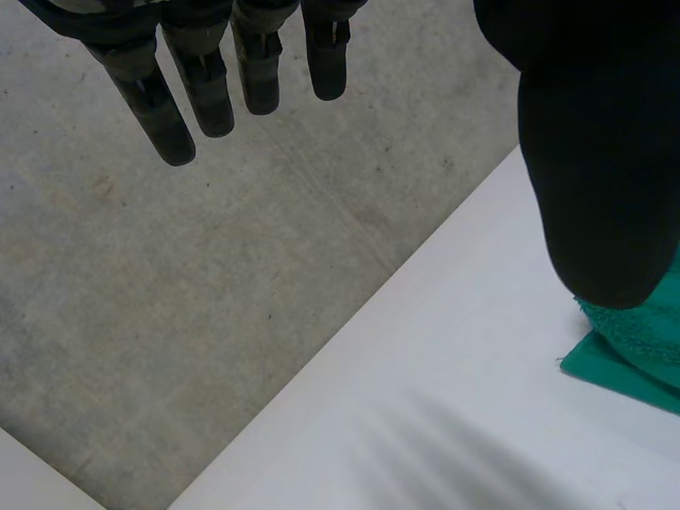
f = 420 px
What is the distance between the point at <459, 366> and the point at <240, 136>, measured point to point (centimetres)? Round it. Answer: 48
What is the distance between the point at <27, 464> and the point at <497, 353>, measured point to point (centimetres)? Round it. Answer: 61
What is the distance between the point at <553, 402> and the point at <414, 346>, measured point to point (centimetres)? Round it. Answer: 20
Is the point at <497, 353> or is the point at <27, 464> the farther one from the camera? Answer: point at <27, 464>
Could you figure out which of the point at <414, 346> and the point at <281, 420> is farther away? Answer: point at <281, 420>
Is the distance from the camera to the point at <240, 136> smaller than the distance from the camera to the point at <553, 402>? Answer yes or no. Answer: no
